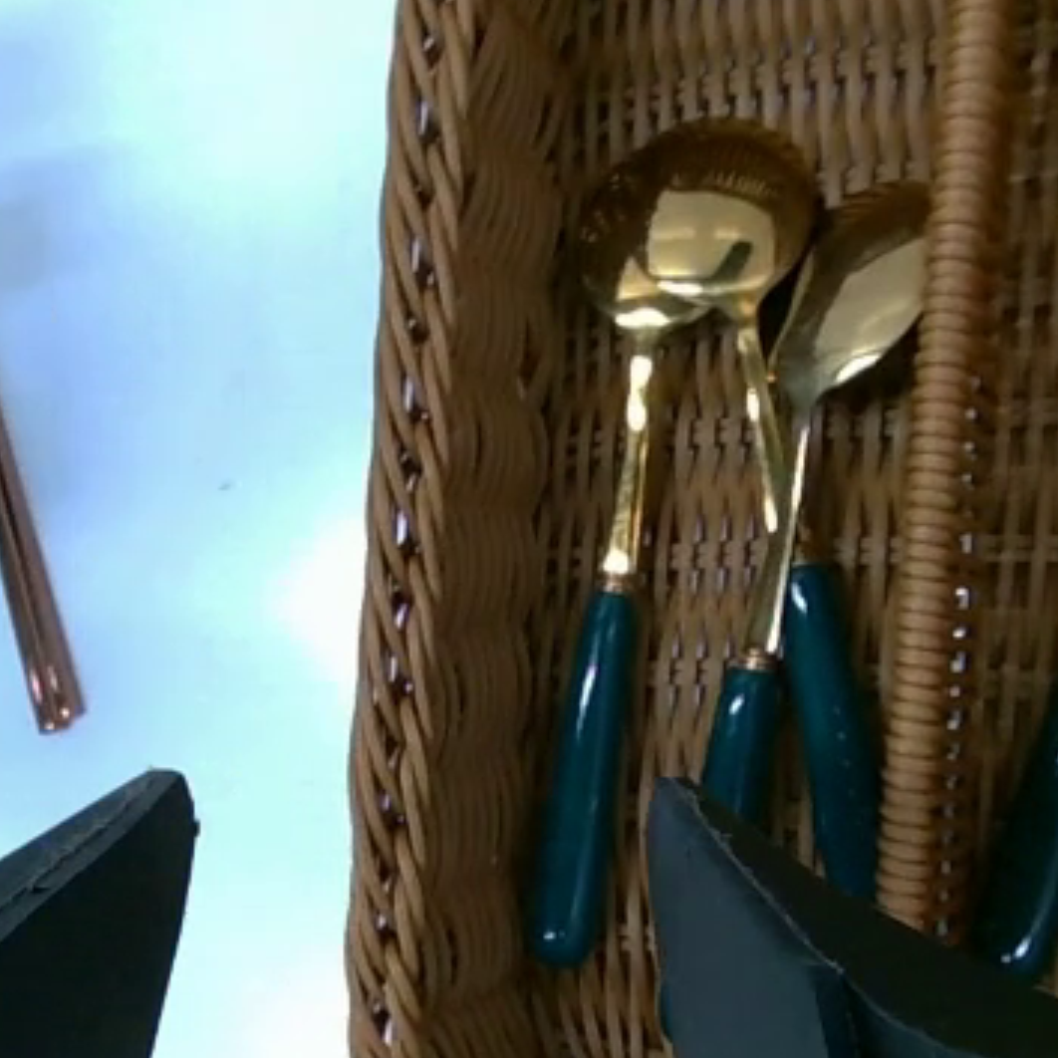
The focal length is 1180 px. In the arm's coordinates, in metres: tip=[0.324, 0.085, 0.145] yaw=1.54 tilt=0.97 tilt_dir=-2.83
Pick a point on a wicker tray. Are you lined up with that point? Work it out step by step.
Wicker tray: pixel (428, 479)
Spot straight below the gripper: (678, 745)
Offset right in the image ≈ -0.035 m
Offset up in the image ≈ 0.053 m
Image right, in the arm's axes = (cos(yaw), sin(yaw)) = (cos(1.54), sin(1.54)) = (0.031, 1.000)
Image up, in the arm's axes = (-sin(yaw), cos(yaw)) = (-1.000, 0.031)
Move = offset right × image right + offset up × image up = -0.035 × (0.031, 1.000) + 0.053 × (-1.000, 0.031) = (-0.054, -0.033) m
Target = tip + move = (0.324, 0.085) + (-0.054, -0.033) = (0.270, 0.052) m
Length of the move = √((-0.054)² + (-0.033)²) = 0.063 m
Lined up (within 0.02 m)? 0.063 ≥ 0.02, so no
